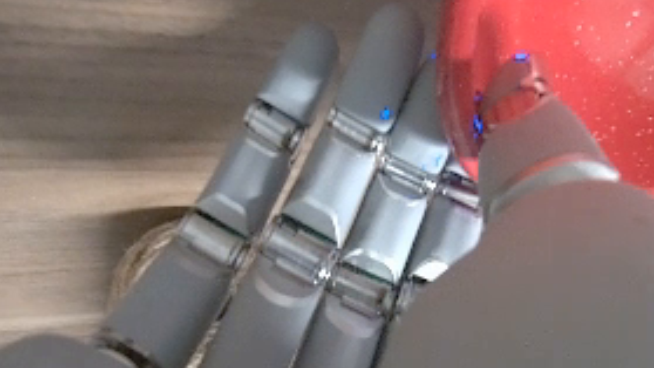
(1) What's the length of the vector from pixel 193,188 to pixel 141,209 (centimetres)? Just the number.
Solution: 2.3
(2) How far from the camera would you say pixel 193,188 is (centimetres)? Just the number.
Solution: 20.2
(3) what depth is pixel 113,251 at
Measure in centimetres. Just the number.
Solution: 22.1
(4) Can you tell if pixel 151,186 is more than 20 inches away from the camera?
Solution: No
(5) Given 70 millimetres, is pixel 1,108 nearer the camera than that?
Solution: No
